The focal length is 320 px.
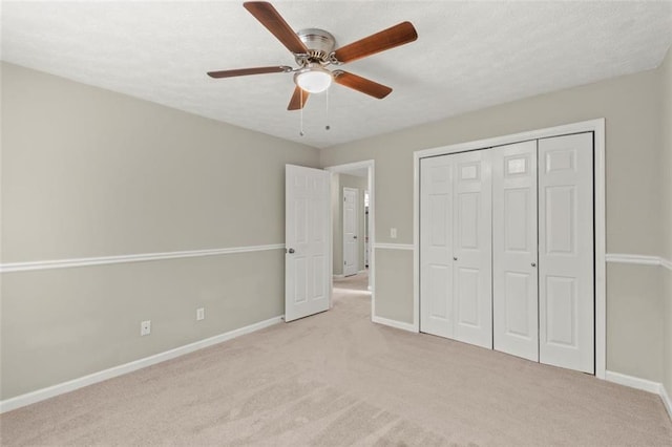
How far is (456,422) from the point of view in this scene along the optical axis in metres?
2.13

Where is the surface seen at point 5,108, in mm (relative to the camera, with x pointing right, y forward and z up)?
(-2339, 2297, 814)

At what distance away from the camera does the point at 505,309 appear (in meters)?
3.22

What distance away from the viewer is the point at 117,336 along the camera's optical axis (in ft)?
9.28

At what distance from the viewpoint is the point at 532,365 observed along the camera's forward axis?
2.94 metres

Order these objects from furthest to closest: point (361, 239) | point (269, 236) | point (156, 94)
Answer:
1. point (361, 239)
2. point (269, 236)
3. point (156, 94)

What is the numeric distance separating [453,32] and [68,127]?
2925mm

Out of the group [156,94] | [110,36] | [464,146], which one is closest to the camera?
[110,36]

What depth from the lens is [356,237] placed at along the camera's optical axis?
312 inches

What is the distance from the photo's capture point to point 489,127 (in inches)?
130

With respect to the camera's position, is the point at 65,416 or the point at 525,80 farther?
the point at 525,80

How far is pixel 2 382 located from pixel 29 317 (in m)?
0.45

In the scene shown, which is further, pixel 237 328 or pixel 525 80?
pixel 237 328

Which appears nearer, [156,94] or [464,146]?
[156,94]

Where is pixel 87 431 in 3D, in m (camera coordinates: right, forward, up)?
(-1.58, 2.07, -1.33)

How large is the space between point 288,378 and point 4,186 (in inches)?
99.7

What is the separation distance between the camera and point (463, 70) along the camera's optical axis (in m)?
2.47

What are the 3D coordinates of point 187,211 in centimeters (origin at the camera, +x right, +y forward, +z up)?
(-153, 333, 12)

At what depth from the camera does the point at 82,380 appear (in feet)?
8.59

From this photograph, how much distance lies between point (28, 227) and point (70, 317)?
76 centimetres

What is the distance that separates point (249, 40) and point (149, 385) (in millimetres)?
2716

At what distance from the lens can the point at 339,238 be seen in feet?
24.6

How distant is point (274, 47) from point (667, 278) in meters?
3.13
